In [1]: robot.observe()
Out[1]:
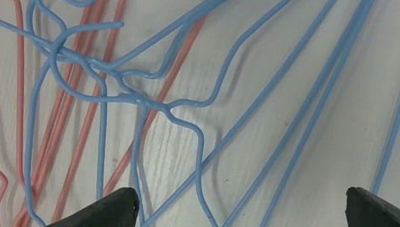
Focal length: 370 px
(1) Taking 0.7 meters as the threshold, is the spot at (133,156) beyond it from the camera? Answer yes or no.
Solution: no
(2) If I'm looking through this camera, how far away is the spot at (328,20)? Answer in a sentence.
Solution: The depth is 0.242 meters.
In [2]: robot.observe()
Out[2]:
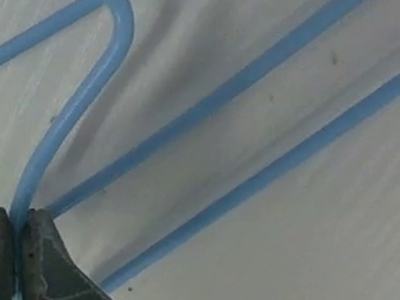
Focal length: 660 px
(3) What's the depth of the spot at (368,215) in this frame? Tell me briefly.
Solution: Estimated at 0.162 meters.
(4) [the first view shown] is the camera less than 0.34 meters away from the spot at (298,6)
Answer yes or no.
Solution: yes
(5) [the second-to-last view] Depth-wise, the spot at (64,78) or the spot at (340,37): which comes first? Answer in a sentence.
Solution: That's the spot at (340,37).
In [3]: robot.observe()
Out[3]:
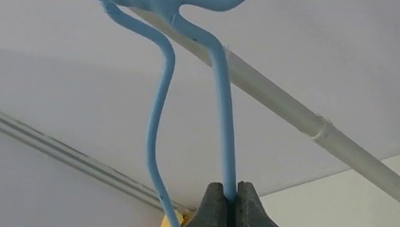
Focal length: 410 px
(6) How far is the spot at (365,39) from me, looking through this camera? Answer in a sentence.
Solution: The camera is 0.475 meters from the spot at (365,39).
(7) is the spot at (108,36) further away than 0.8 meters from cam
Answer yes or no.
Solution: no
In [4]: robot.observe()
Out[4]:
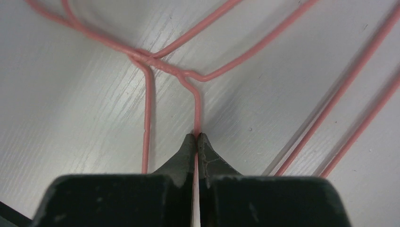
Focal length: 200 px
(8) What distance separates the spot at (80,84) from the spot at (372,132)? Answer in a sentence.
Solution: I get 0.210 meters.
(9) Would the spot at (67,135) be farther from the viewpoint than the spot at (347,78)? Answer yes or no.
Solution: yes
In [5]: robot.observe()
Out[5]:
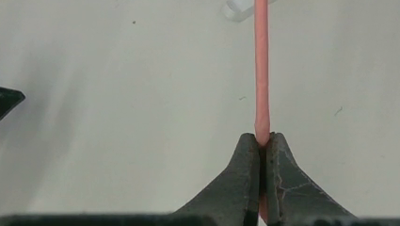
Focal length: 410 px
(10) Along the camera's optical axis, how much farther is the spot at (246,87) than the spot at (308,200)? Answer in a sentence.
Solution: I'd say 0.502 meters.
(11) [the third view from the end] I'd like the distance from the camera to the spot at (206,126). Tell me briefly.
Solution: About 0.740 meters.
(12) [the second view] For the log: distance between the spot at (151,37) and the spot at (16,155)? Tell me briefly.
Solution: Around 0.041 meters, point to point.
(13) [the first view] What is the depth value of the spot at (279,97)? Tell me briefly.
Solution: Estimated at 0.251 meters.
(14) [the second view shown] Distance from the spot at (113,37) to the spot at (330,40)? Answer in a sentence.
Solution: My estimate is 0.045 meters.
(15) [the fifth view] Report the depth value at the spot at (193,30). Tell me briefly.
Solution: 0.655 meters from the camera.
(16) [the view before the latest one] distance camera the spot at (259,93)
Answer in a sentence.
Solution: It's 0.140 meters away.
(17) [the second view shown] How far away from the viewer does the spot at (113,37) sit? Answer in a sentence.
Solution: Its depth is about 0.142 meters.
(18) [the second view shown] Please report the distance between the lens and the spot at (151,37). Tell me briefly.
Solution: About 0.143 meters.
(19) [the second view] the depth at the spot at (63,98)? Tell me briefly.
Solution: Close to 0.146 meters.
